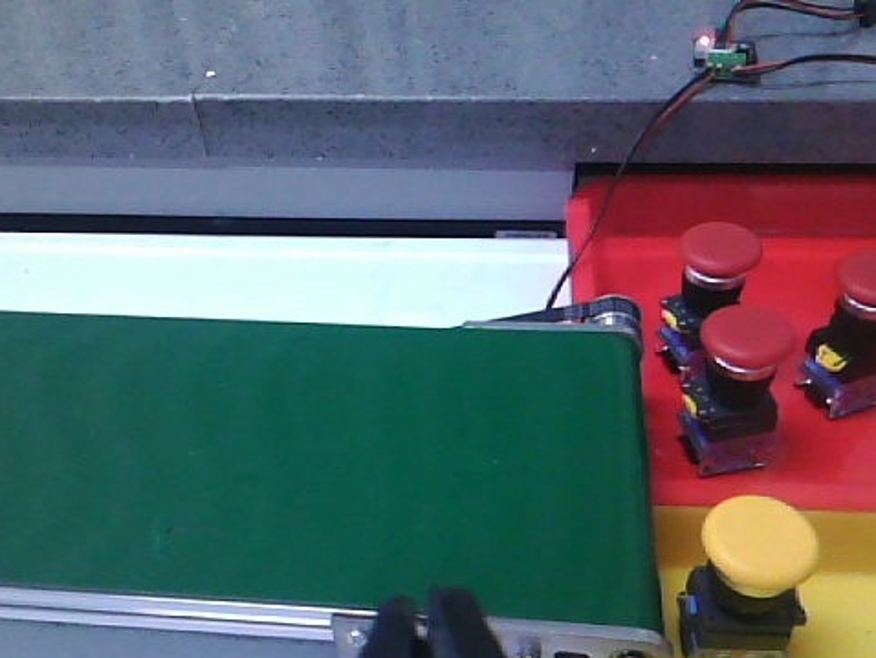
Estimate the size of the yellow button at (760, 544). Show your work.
Physical size ≈ 3.6 cm
Opposite edges: (720, 504), (799, 583)
Size in pixels = sqrt((799 - 720)^2 + (583 - 504)^2) = 112 px
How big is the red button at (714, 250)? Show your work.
Physical size ≈ 3.6 cm
Opposite edges: (680, 250), (761, 250)
Size in pixels = 761 - 680 = 81 px
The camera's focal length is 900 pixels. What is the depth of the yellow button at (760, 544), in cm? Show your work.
Depth = focal length * physical size / size in pixels = 900 * 3.6 / 112 = 28.9 cm
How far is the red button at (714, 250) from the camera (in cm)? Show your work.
Depth = focal length * physical size / size in pixels = 900 * 3.6 / 81 = 40.0 cm
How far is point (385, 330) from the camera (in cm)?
40.5
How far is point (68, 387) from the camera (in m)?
0.387
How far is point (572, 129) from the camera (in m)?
0.503
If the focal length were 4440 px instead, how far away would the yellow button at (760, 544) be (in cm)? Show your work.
Depth = focal length * physical size / size in pixels = 4440 * 3.6 / 112 = 142.7 cm
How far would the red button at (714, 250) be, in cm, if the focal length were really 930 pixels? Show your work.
Depth = focal length * physical size / size in pixels = 930 * 3.6 / 81 = 41.3 cm
